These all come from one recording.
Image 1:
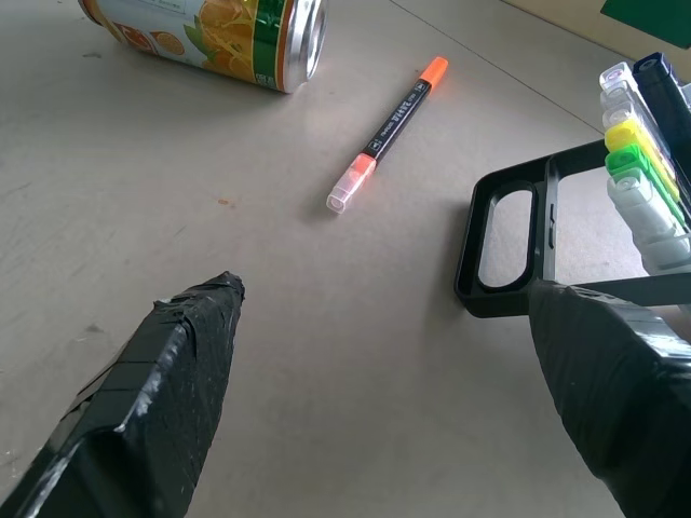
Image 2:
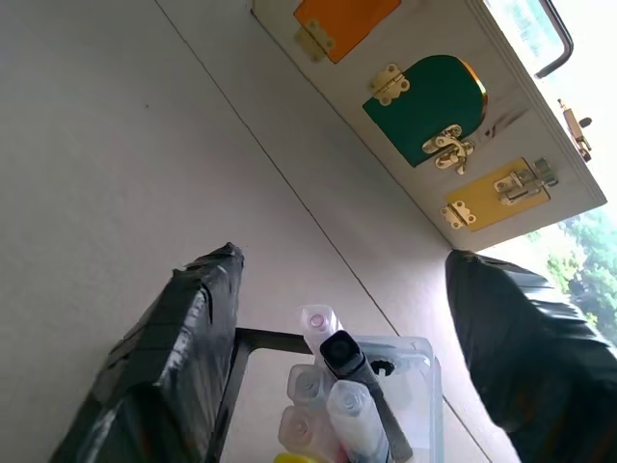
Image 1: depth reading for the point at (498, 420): 16 centimetres
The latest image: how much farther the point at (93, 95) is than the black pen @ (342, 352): 7 centimetres
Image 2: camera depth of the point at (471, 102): 28 centimetres
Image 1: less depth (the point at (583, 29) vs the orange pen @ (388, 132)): the orange pen @ (388, 132)
